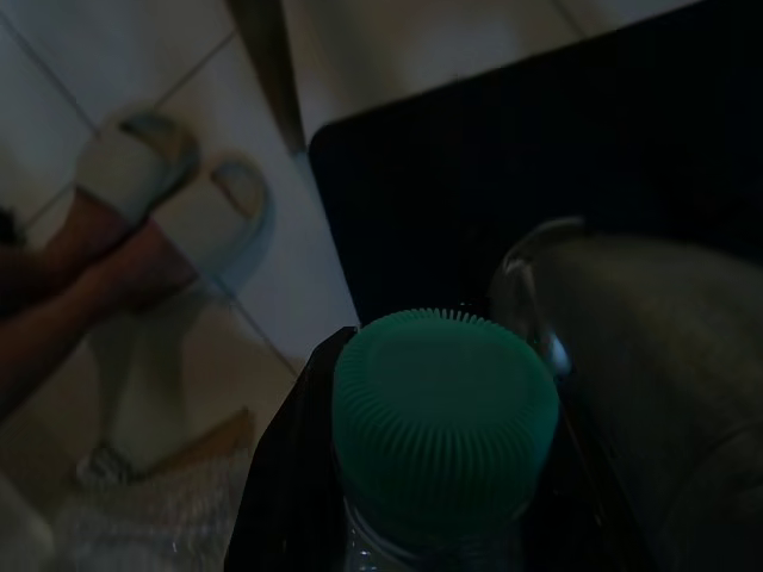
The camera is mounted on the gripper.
6 centimeters of clearance, enough for the ribbed green cap? (yes/no)
Answer: Yes
Could you estimate how far the ribbed green cap is from the camera, in cm?
Answer: ~6.4 centimeters
